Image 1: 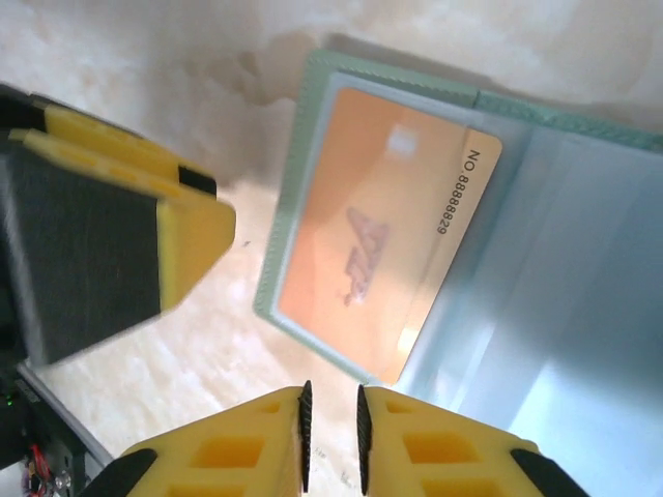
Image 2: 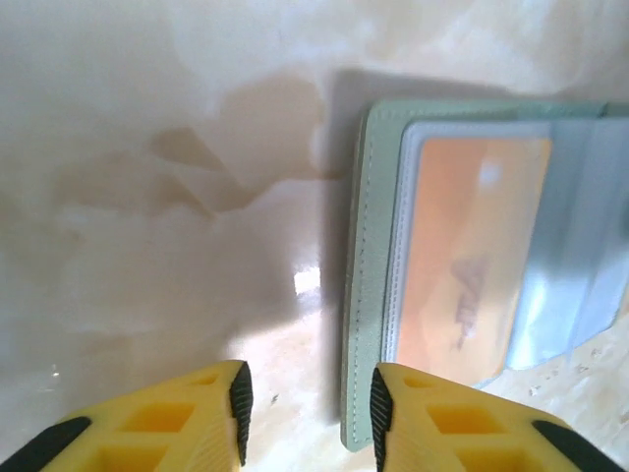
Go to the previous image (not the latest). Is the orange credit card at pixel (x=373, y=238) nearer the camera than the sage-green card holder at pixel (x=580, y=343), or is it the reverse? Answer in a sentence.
The sage-green card holder is the nearer one.
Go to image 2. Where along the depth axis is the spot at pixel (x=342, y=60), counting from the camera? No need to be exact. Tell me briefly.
9 cm from the camera.
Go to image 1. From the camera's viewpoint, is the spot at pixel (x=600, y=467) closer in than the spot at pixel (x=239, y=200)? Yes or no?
Yes
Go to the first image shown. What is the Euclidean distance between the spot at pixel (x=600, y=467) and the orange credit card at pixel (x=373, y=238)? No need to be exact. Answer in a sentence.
My estimate is 9 cm.
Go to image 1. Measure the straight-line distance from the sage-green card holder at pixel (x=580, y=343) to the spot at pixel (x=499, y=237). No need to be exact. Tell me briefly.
Somewhere around 4 cm.
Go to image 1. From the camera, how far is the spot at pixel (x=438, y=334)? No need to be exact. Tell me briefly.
Around 13 cm.
